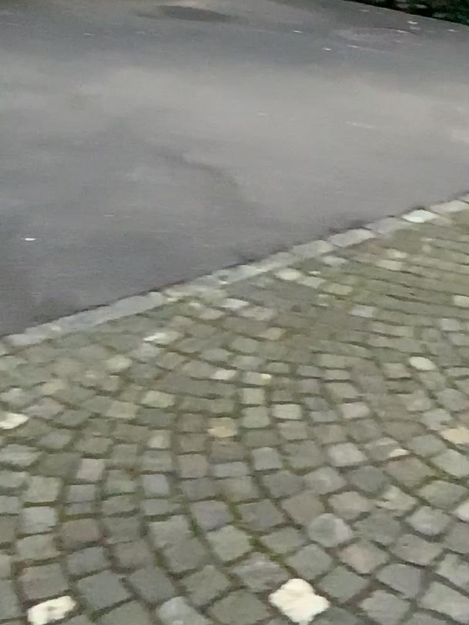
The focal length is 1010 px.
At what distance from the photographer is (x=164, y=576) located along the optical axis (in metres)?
2.26

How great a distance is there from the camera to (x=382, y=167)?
191 inches

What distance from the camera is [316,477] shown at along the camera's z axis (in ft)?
8.51

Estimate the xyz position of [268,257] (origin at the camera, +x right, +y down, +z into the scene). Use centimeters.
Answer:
(13, -21, 384)

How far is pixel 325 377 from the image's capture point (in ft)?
9.98

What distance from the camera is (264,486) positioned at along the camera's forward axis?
2555 millimetres

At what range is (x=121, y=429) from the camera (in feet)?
9.08

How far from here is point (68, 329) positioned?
329 centimetres

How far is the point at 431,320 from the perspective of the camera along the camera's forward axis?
3396mm

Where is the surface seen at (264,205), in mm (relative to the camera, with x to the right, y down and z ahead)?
(126, -460, 4343)

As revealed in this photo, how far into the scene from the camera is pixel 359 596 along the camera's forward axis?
2.22 meters

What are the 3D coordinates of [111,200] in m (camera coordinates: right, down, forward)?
(-0.53, -0.48, 4.35)
